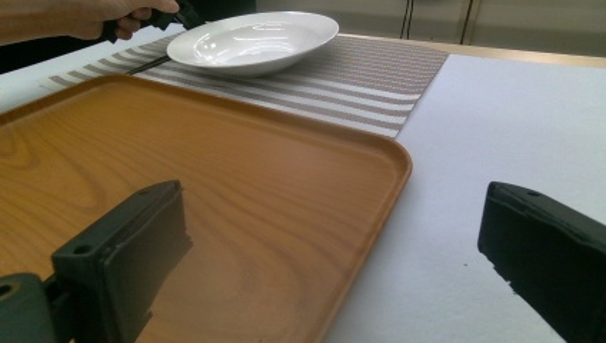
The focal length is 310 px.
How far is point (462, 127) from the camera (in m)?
0.252
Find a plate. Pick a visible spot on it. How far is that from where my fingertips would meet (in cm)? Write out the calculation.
Where the fingertips would meet: at (327, 189), depth: about 11.2 cm
Plate: at (250, 37), depth: about 44.2 cm
Forward = object depth - fingertip depth = 44.2 - 11.2 = 33.0 cm
Right of the fingertips: about -8.3 cm
Down from the fingertips: about -19.7 cm
Total distance = sqrt(forward^2 + right^2 + down^2) = sqrt(33.0^2 + (-8.3)^2 + (-19.7)^2) = 39.3 cm
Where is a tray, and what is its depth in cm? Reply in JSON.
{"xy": [177, 172], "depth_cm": 23.1}
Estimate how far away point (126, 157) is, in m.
0.250
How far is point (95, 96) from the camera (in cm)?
35.1
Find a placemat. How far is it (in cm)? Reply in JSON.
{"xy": [386, 79], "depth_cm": 33.1}
